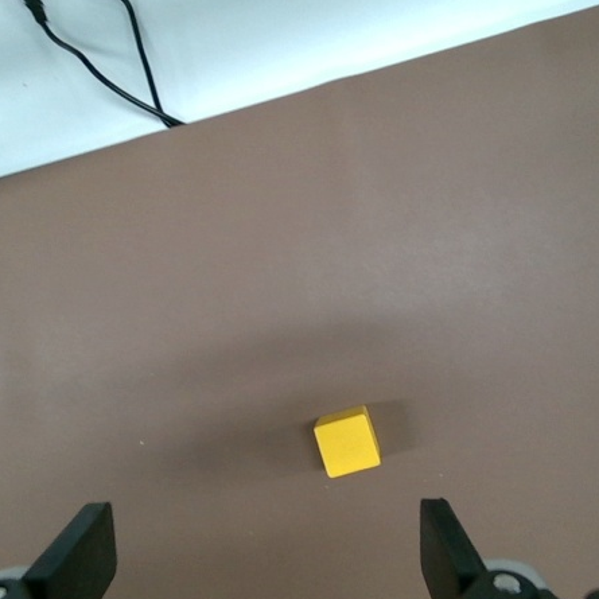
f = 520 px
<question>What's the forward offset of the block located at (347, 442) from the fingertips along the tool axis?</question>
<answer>30.6 cm ahead.</answer>
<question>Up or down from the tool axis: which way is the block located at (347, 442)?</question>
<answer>Move down.</answer>
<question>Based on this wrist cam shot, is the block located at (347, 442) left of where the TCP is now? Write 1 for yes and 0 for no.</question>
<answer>0</answer>
